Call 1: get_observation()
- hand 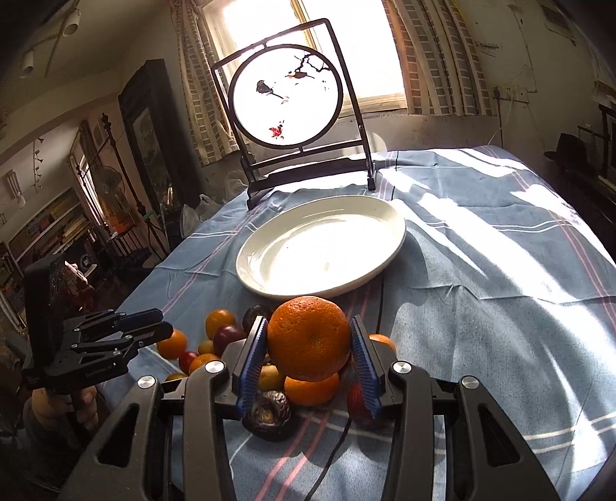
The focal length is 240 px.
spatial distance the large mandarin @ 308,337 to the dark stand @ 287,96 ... 23.9 in
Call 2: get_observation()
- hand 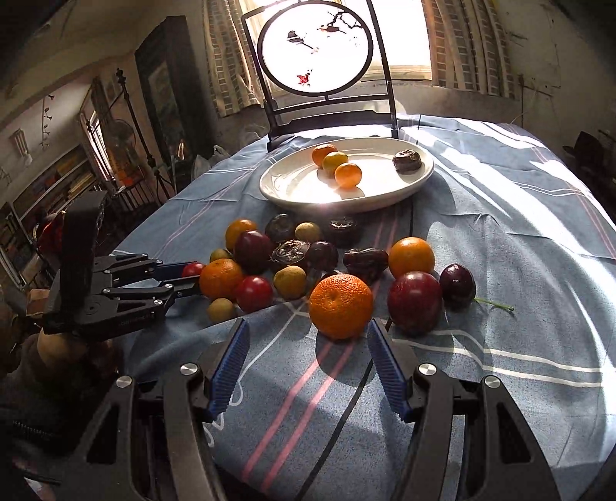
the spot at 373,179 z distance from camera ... 12.6 in
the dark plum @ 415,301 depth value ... 5.3 in
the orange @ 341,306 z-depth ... 5.7 in
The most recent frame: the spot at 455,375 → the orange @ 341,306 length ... 3.3 in
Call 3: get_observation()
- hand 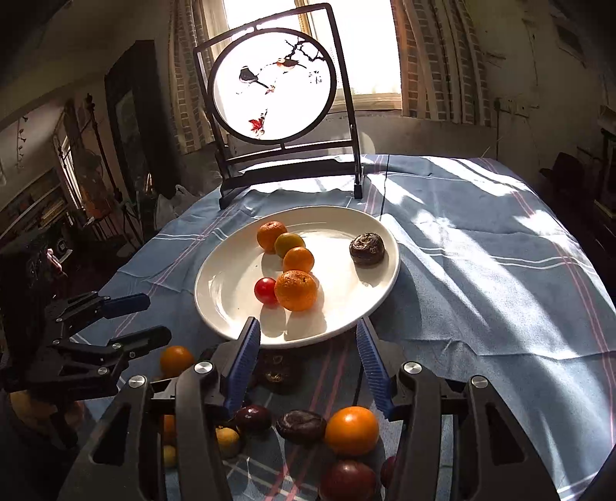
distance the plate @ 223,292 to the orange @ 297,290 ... 4.6 in
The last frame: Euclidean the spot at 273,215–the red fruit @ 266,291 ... 6.7 in
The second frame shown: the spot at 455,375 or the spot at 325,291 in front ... the spot at 455,375
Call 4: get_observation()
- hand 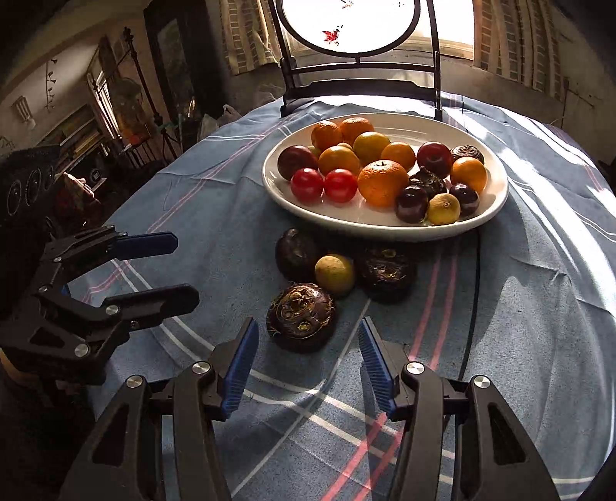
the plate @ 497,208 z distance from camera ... 5.2 in
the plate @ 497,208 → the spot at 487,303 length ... 2.8 in
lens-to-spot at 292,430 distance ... 4.1 in
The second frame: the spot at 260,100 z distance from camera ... 47.4 in
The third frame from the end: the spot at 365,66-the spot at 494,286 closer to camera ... the spot at 494,286
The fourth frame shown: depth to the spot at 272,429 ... 4.1 in
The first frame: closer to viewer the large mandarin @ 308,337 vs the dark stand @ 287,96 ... the large mandarin
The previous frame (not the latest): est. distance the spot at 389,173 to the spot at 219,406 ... 24.0 in
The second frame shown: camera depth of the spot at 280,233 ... 9.6 in
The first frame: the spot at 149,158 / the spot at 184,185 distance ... 17.6 in
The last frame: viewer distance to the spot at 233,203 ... 9.6 in
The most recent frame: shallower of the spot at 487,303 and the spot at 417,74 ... the spot at 487,303
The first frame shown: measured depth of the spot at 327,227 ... 16.1 in
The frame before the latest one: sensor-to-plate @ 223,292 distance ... 11.6 in
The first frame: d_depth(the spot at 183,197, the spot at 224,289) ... 47.0 in
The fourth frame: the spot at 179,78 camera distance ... 43.8 in
